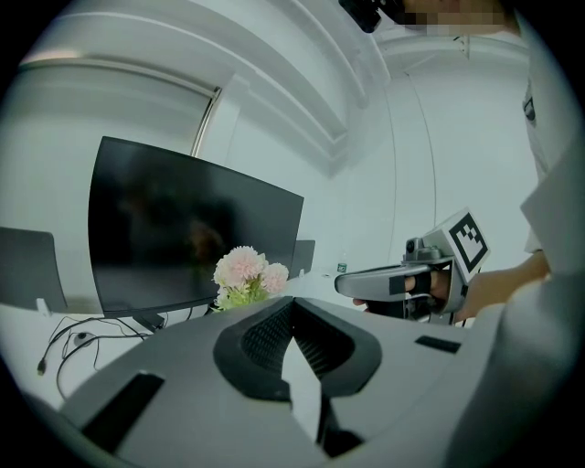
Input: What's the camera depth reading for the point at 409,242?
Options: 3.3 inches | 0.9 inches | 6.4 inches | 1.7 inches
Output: 6.4 inches
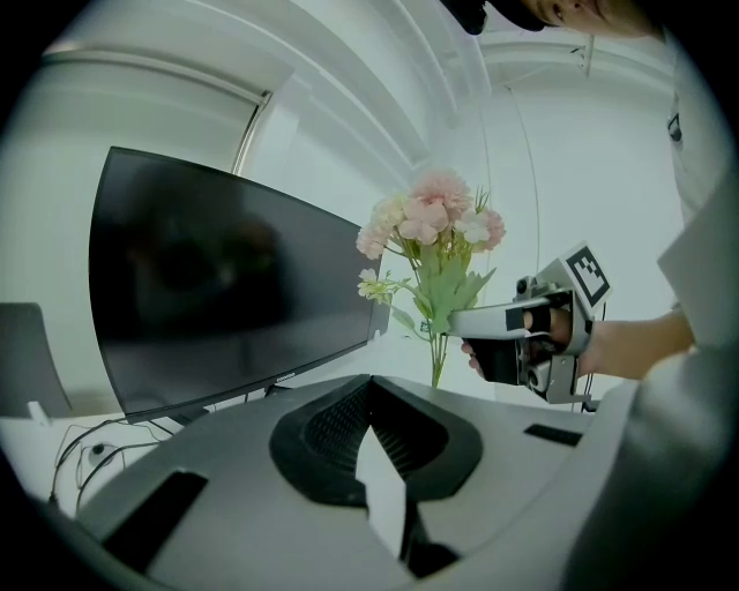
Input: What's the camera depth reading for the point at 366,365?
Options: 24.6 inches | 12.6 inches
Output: 24.6 inches
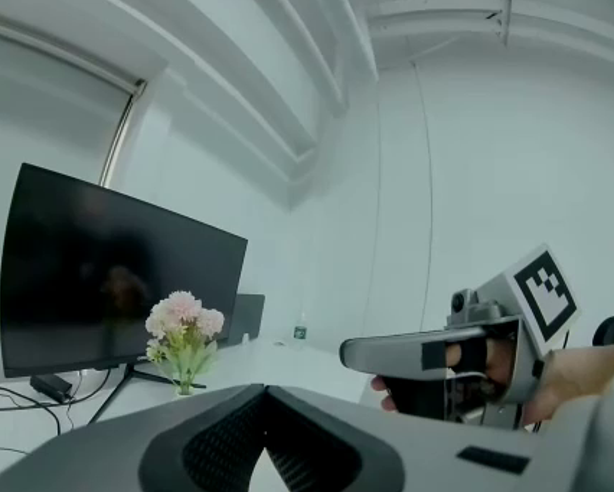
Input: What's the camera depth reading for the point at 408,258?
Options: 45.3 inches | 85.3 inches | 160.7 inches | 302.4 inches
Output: 45.3 inches
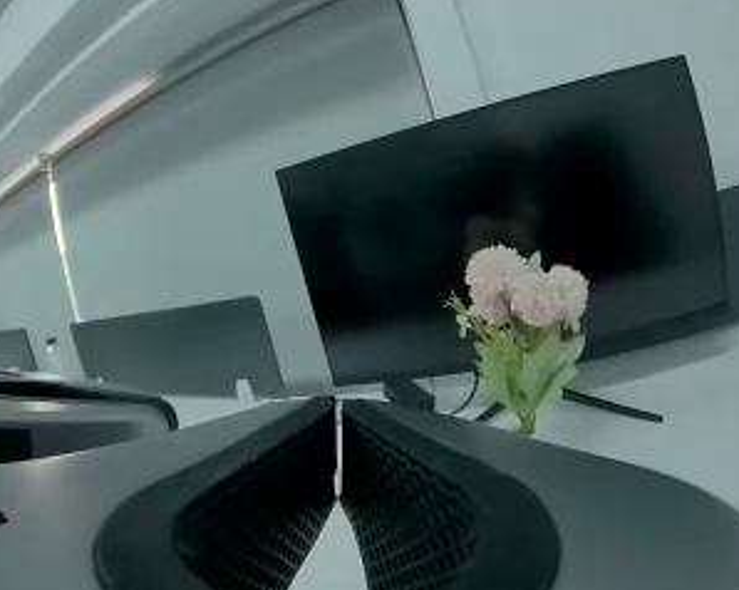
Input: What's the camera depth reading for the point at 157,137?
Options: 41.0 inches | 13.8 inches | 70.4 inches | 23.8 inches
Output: 41.0 inches
